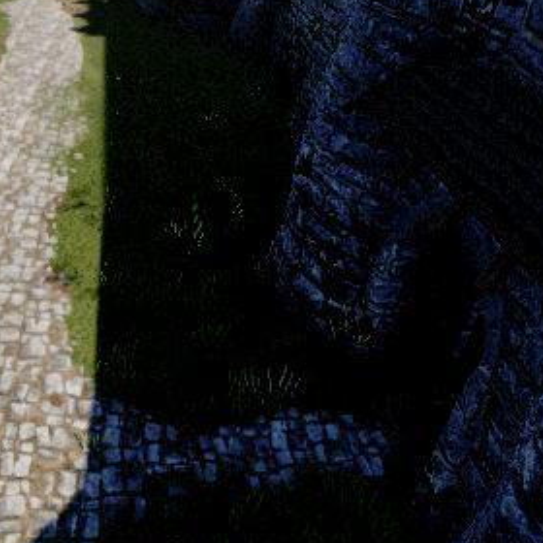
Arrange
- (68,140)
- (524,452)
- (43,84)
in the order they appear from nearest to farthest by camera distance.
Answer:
1. (524,452)
2. (68,140)
3. (43,84)

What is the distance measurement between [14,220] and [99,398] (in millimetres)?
5322

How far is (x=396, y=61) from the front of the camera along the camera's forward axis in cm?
1079

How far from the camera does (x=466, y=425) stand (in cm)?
941

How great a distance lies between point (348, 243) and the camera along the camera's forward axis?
1243 cm

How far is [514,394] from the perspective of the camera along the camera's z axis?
867 cm

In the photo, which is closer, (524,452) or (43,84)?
(524,452)

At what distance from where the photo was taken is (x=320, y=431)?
11.4m

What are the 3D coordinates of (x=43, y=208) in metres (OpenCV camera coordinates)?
(-5.39, -1.53, 14.23)

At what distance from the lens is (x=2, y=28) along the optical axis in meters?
24.3

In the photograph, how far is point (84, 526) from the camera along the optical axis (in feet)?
29.1

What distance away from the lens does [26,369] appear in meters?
10.5

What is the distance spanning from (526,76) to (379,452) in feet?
21.3

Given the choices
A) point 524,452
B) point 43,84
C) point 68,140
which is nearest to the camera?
point 524,452

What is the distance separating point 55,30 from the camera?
2586 cm

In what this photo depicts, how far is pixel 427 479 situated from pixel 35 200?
1016 centimetres

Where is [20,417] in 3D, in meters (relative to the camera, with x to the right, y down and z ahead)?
(-3.86, 2.15, 9.75)

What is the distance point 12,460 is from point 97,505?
4.54ft

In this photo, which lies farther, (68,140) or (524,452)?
(68,140)

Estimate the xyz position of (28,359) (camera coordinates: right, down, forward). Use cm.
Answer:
(-414, 141, 1063)

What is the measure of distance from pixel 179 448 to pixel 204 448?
1.36ft

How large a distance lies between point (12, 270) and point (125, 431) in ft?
14.0
